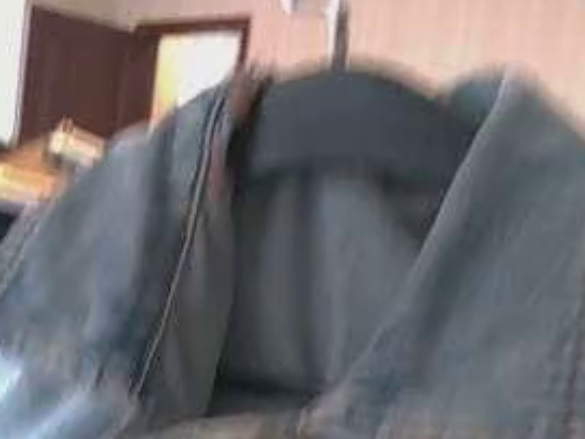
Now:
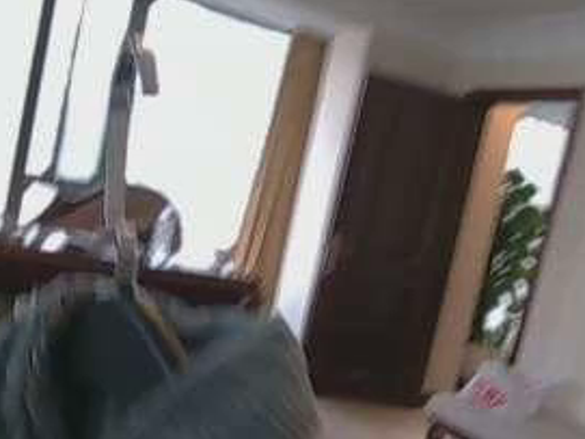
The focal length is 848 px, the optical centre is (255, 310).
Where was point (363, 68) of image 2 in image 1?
[25, 3]
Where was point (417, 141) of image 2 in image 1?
[92, 78]
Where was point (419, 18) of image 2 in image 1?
out of view
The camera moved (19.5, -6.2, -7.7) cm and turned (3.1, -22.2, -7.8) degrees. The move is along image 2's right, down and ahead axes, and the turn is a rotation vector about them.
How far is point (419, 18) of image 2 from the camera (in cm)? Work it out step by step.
In image 1: out of view, so can't triangulate
Depth ≈ 512.5 cm
